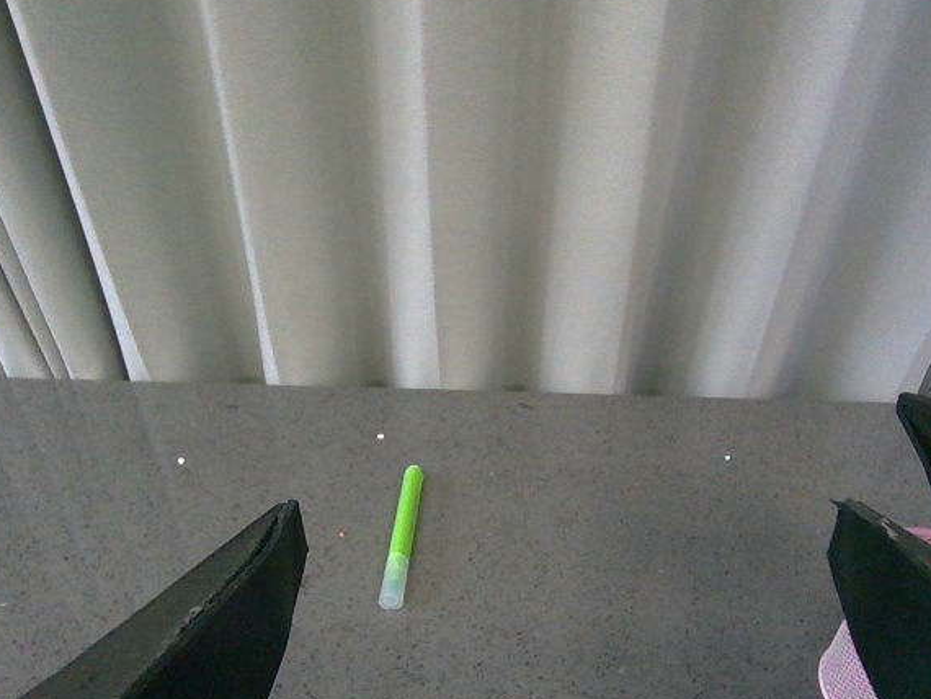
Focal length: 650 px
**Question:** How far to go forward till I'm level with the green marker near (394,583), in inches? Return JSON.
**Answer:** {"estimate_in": 9.3}

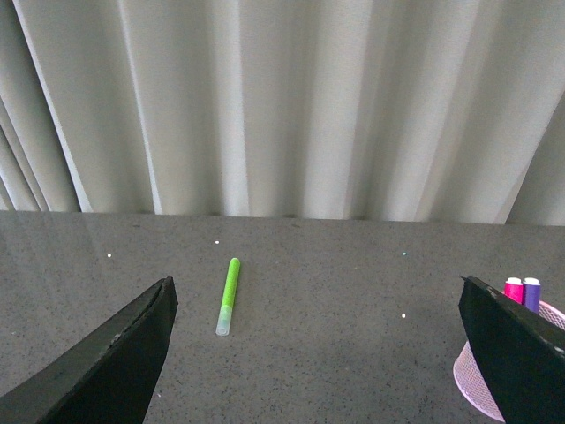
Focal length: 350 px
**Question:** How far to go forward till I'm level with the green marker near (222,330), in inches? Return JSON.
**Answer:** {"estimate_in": 8.9}

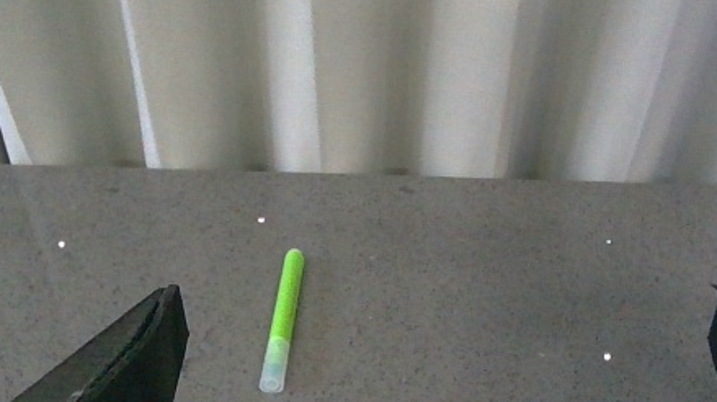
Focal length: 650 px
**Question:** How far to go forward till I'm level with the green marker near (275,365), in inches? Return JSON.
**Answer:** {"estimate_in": 9.5}

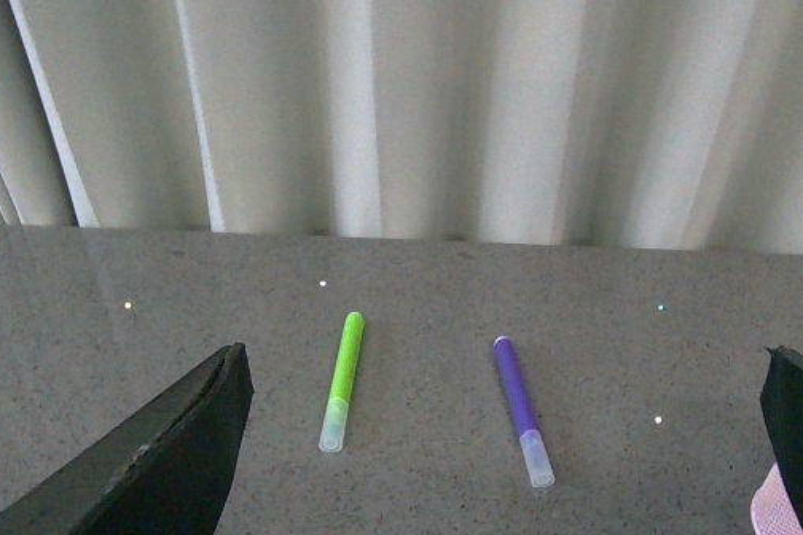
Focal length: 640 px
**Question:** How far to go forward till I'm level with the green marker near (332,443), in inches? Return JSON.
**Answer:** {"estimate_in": 8.9}

